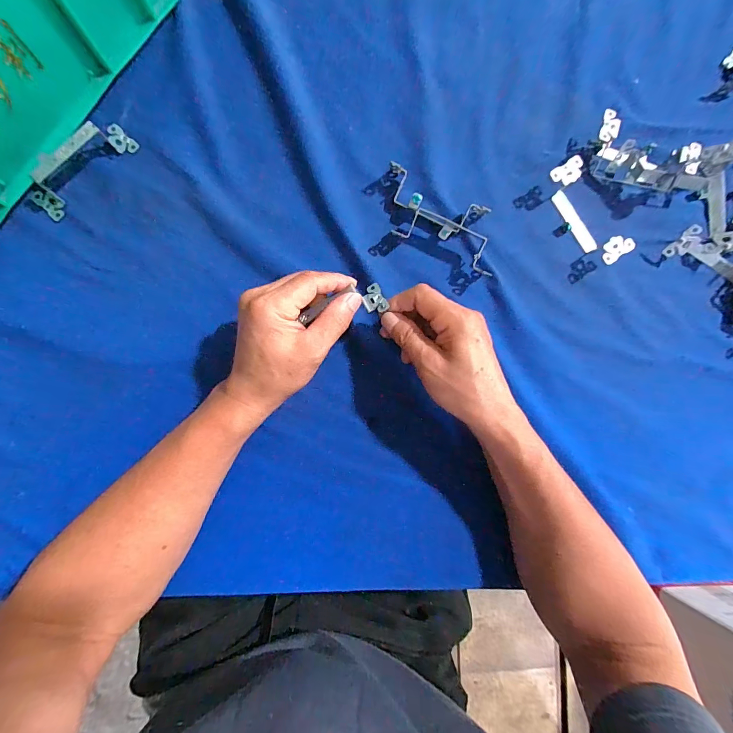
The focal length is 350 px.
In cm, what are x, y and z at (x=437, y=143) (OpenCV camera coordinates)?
(7.3, -22.9, 36.4)

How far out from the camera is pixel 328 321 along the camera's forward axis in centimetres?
28.0

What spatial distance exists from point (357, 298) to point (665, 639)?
355mm

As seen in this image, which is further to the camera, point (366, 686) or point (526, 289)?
point (526, 289)

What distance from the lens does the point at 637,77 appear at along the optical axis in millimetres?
374

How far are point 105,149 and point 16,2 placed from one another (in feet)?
0.325

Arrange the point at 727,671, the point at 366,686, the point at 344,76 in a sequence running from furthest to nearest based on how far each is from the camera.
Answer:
the point at 727,671
the point at 344,76
the point at 366,686

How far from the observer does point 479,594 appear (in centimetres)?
92.4

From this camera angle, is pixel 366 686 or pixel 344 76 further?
pixel 344 76

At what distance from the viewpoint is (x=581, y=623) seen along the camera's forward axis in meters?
0.290

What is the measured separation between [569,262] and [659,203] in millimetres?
115

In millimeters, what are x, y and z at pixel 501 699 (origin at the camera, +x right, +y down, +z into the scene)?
(352, 870, 923)

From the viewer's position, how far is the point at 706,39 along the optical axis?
14.99 inches

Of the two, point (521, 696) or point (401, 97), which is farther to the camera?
point (521, 696)

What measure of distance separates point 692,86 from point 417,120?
299 mm

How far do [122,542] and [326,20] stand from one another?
512 mm

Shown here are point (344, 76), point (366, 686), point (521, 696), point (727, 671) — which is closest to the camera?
point (366, 686)

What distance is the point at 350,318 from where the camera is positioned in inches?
11.32

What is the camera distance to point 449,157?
0.365m

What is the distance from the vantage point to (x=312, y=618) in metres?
0.379

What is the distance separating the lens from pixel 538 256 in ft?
1.201

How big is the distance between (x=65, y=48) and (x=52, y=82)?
0.029 meters

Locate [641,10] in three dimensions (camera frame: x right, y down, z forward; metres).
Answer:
(0.289, -0.375, 0.377)
